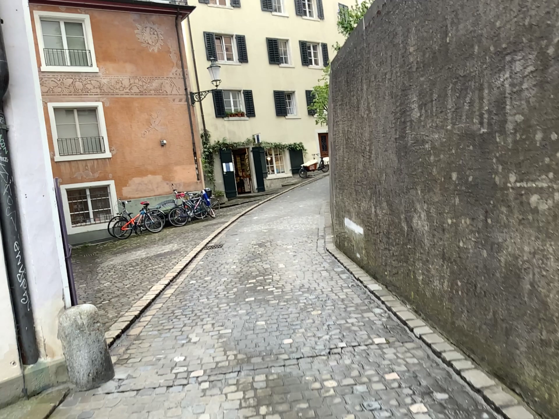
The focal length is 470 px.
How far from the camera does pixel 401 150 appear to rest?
4215 millimetres

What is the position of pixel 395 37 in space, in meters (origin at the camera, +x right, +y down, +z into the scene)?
(1.11, -1.59, 4.27)

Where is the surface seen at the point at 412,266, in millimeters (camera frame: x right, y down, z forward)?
(1198, 491, 4039)

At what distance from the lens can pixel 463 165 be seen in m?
3.10

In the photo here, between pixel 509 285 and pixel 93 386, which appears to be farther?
pixel 93 386

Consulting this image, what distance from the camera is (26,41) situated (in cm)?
321

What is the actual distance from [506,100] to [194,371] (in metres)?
2.75

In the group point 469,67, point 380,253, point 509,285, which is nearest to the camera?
point 509,285

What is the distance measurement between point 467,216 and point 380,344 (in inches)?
49.2

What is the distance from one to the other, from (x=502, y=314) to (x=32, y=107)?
3.28m

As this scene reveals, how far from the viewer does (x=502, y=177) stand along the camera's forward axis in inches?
104

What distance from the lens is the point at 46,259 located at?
10.6 feet

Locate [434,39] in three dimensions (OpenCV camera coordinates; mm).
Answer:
(1190, -1269, 3463)

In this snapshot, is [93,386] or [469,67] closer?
[469,67]

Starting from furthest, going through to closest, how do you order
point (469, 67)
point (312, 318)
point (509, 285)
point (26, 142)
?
point (312, 318) > point (26, 142) > point (469, 67) > point (509, 285)

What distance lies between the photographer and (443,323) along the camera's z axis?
3.47m

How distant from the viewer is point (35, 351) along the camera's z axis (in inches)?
124

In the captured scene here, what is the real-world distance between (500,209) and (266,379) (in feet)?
6.16

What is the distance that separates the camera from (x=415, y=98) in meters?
3.86

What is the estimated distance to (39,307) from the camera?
3219 millimetres

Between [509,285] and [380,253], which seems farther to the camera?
[380,253]

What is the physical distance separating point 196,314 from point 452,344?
259 cm

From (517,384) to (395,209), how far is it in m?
2.11
